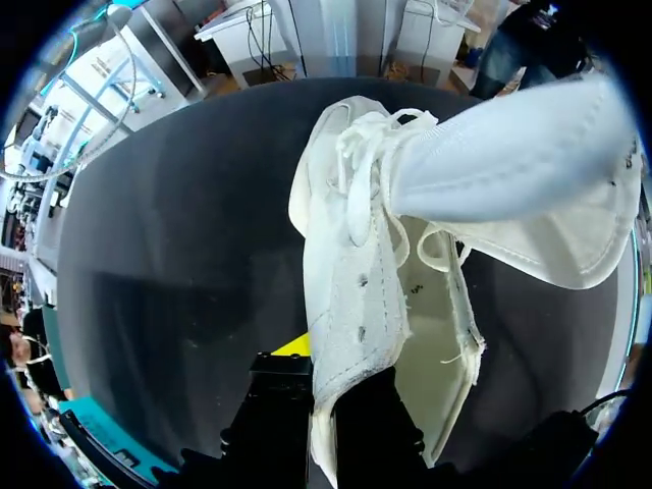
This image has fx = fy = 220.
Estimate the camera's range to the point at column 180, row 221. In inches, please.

Depth: 8.5 inches.

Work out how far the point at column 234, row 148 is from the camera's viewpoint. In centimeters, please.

Around 22.5 centimeters.

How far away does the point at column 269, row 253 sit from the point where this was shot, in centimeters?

Approximately 19.7 centimeters.

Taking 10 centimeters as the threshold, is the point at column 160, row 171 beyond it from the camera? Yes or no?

yes

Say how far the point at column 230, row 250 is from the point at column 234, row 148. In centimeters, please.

Looks like 12.7 centimeters.

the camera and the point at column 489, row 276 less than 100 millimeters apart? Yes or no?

no

